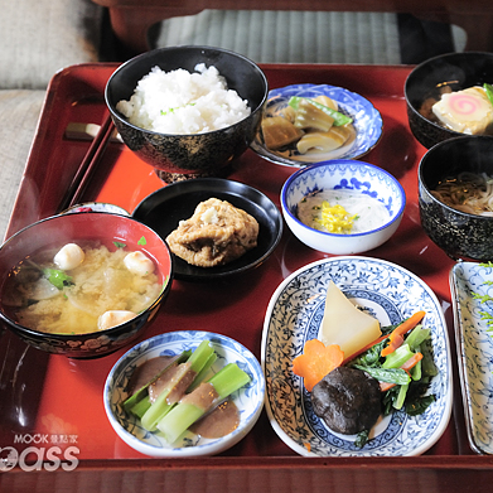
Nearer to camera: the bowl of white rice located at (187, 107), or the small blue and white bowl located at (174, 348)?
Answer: the small blue and white bowl
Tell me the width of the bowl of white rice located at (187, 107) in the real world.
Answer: 11.7 cm
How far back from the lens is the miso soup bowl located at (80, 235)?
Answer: 67.7 cm
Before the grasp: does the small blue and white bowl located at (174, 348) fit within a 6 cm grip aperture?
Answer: no
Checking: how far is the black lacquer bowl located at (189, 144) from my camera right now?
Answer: 72.8 cm
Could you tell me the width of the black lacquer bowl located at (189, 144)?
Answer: 11.4 cm
